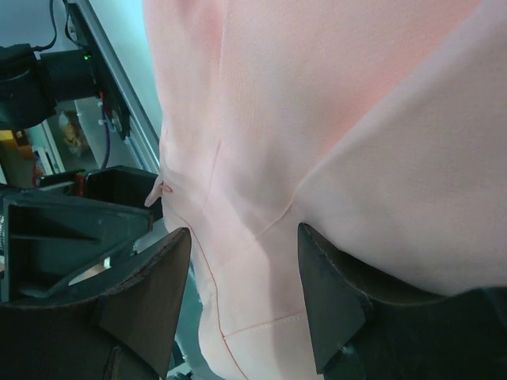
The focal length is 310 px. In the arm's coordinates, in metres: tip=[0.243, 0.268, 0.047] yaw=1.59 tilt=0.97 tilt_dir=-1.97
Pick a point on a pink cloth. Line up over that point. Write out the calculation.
Pink cloth: at (349, 118)
Spot straight below the gripper: (272, 219)
Gap right in the picture ≈ 0.037 m
Gap up in the picture ≈ 0.061 m
Picture right, in the arm's axes = (cos(yaw), sin(yaw)) = (cos(1.59), sin(1.59)) = (-0.019, 1.000)
Picture up, in the arm's axes = (-sin(yaw), cos(yaw)) = (-1.000, -0.019)
Move = gap right × picture right + gap up × picture up = 0.037 × (-0.019, 1.000) + 0.061 × (-1.000, -0.019) = (-0.062, 0.036) m
Target = tip + move = (0.243, 0.268) + (-0.062, 0.036) = (0.181, 0.304) m
Length of the move = √((-0.062)² + 0.036²) = 0.072 m
Lined up before the move (within 0.02 m)? 0.072 ≥ 0.02, so no
